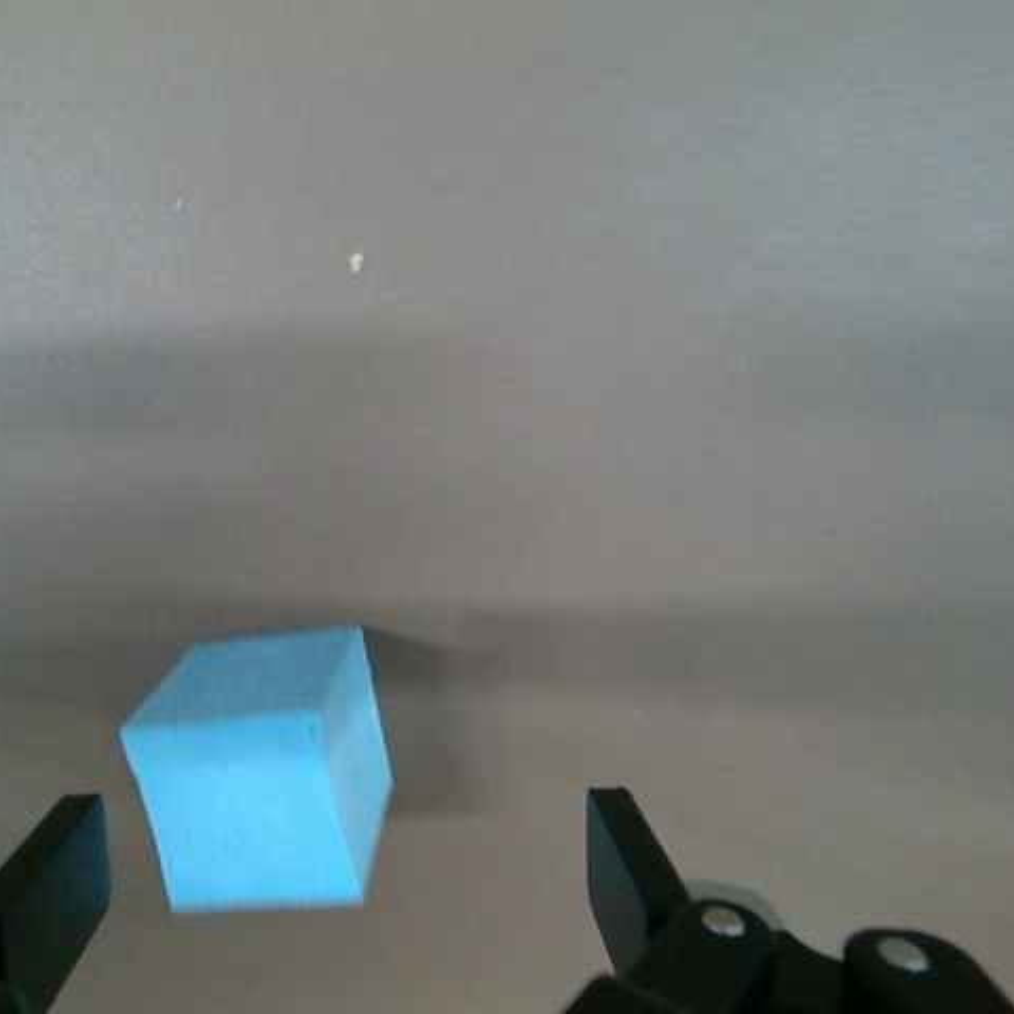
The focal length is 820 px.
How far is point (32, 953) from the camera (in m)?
0.119
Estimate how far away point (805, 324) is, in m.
0.228
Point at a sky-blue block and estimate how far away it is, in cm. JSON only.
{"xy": [258, 755], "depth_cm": 20.9}
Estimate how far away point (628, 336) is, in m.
0.236
